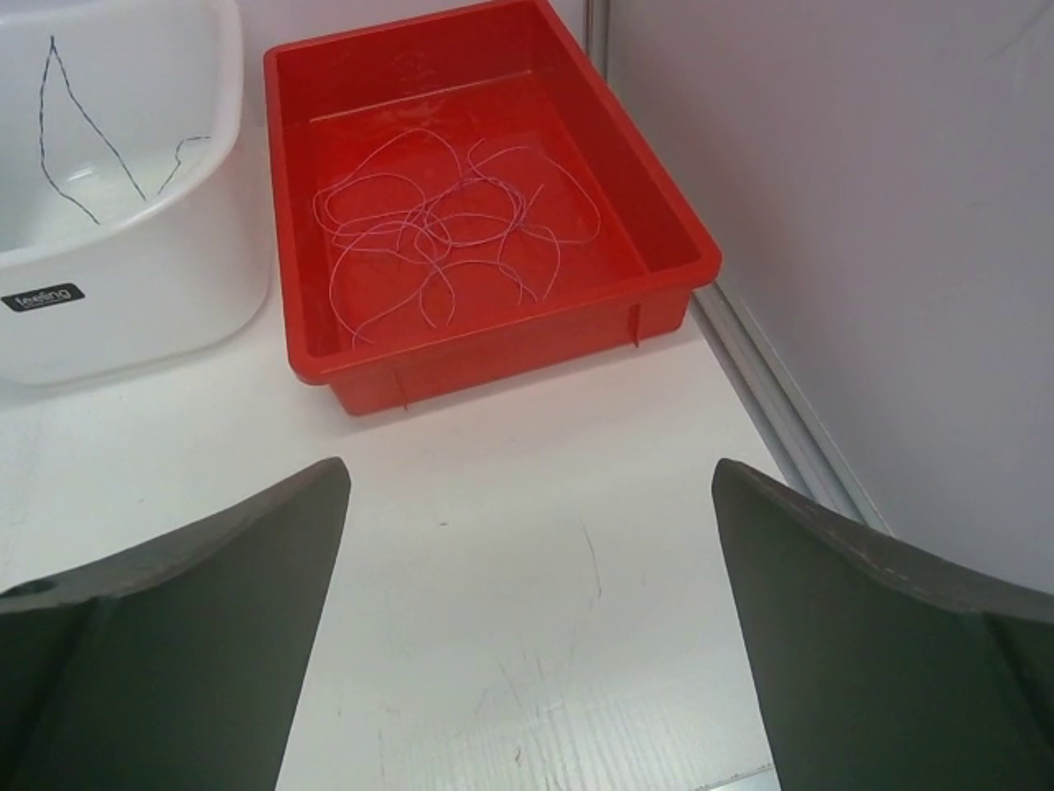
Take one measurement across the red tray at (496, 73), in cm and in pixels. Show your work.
Actual size ≈ 28.8 cm
Edges: (279, 239), (657, 160)
Size in pixels = sqrt((657 - 279)^2 + (239 - 160)^2) = 386 px
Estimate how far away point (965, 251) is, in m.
0.320
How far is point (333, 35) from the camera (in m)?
0.639
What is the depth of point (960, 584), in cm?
7.8
